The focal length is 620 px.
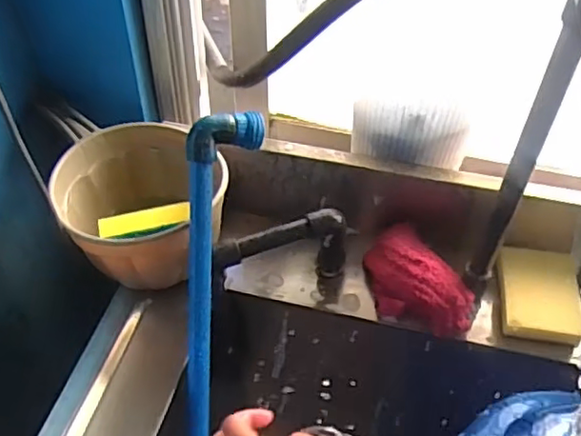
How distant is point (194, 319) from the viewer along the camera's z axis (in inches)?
22.89

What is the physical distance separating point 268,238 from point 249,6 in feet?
0.901

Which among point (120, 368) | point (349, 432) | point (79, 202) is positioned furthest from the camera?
point (79, 202)

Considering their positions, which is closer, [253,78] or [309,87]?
[253,78]

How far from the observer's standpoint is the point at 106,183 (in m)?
0.693

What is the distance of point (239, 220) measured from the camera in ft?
2.353

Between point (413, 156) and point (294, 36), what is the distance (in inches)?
7.04

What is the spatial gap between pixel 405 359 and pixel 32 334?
0.491 metres

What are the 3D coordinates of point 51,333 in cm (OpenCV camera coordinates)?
(-33.1, 16.0, 86.4)

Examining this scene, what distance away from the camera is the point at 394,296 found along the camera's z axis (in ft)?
2.077

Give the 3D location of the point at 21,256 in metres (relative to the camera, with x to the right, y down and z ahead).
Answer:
(-0.332, 0.048, 0.770)

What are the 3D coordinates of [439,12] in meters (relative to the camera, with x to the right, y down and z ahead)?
(0.184, -0.254, 0.770)

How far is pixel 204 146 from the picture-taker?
0.553 m

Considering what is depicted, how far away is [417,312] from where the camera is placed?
62.3 cm

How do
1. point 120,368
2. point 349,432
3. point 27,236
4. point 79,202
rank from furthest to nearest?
1. point 27,236
2. point 79,202
3. point 120,368
4. point 349,432

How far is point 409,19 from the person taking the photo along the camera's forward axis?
77.6cm

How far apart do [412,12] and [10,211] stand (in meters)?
0.541

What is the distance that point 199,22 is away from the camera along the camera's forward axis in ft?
2.498

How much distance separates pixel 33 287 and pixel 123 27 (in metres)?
0.370

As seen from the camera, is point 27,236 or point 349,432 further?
point 27,236

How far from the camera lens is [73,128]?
675 millimetres

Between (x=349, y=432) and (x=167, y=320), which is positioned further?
(x=167, y=320)

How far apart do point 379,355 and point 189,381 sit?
28.2 cm
